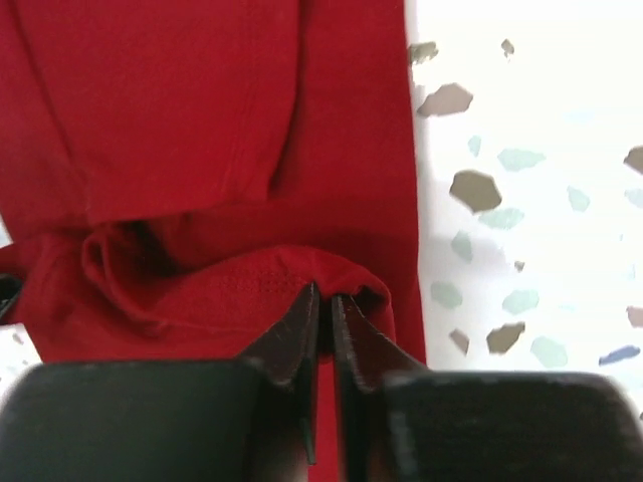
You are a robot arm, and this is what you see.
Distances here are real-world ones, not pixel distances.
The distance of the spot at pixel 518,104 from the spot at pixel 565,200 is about 4.2 cm.
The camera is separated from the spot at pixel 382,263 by 17.9 cm.
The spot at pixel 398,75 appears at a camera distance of 15.5 cm.
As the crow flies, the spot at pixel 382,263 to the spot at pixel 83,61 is 17.3 cm.
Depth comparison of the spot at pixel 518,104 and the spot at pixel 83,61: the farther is the spot at pixel 83,61.
